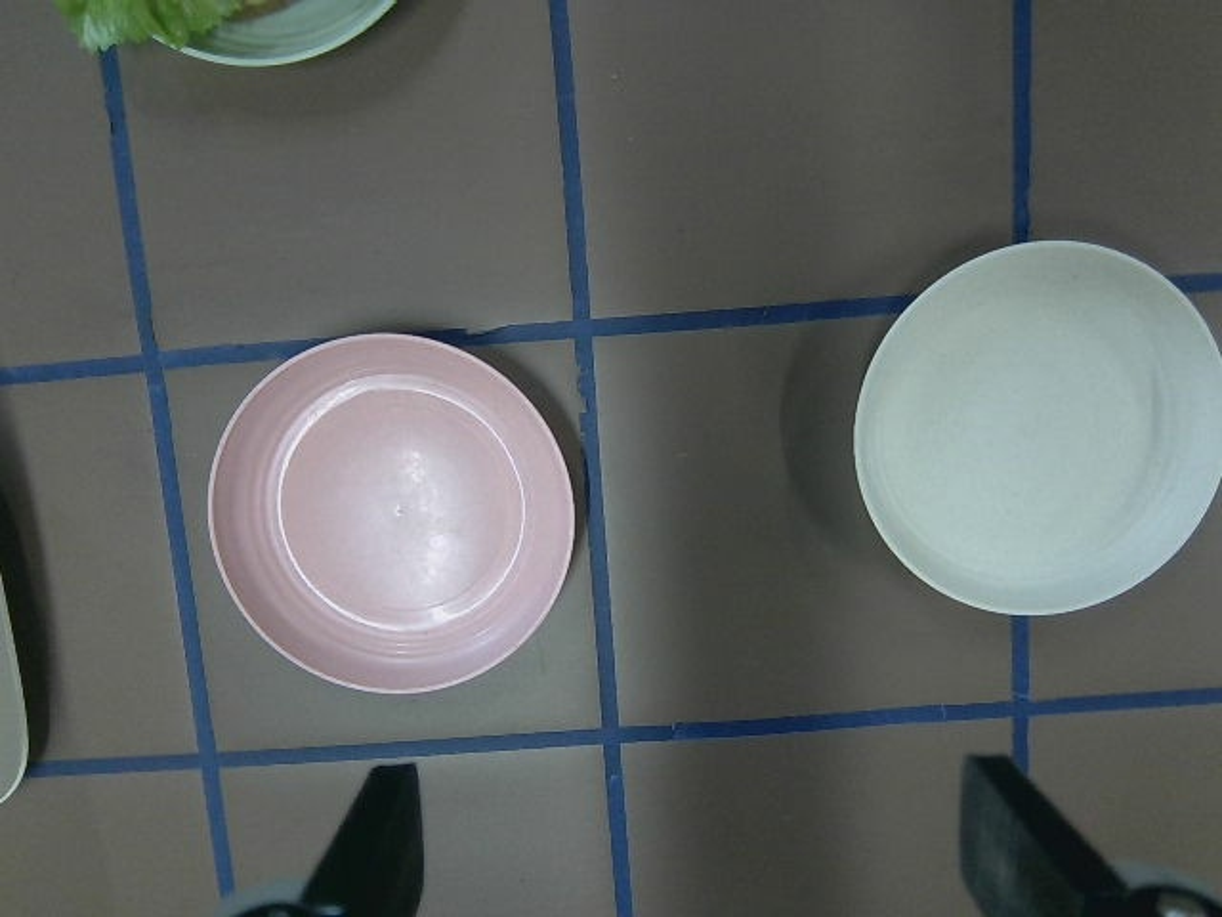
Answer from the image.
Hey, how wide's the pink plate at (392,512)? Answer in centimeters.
20.3cm
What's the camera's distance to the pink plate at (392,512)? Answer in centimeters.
50.7cm
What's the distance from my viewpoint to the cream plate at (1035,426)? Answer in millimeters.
490mm
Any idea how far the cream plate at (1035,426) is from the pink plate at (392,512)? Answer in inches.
14.3in
